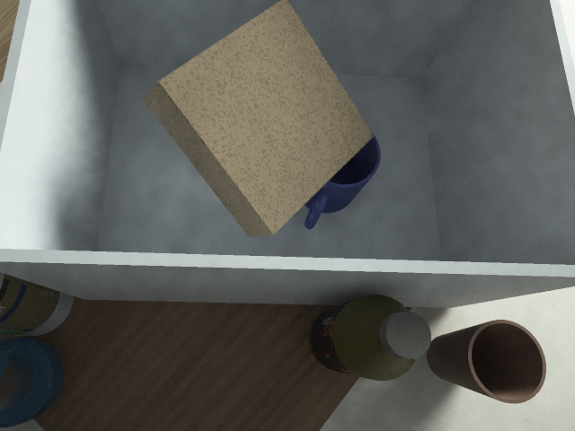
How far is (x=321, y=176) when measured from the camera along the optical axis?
37.6cm

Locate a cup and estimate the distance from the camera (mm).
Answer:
(493, 359), 444 mm

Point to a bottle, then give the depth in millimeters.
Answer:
(369, 338), 314 millimeters

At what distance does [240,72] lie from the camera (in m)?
0.34

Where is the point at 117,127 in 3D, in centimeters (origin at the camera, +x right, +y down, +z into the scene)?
(-20.3, -10.4, 50.6)

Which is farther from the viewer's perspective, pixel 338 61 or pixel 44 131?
pixel 338 61

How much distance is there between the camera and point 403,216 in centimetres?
52.0

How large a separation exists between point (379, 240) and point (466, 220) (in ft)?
0.31

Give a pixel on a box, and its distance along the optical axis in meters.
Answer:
(261, 118), 0.350 meters

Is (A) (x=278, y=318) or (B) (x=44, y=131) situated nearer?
(B) (x=44, y=131)

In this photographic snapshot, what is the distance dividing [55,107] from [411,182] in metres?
0.39

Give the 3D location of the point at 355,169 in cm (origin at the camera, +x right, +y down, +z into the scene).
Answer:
(7.8, -5.4, 51.4)

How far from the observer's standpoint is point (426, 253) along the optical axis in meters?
0.51

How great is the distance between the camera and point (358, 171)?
1.656 feet

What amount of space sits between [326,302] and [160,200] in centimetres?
21.6

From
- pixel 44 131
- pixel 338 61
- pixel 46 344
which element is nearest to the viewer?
pixel 44 131

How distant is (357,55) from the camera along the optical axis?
1.740ft

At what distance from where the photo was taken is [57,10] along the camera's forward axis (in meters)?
0.34

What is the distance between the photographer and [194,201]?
0.49 meters

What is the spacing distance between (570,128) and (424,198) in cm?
21.3
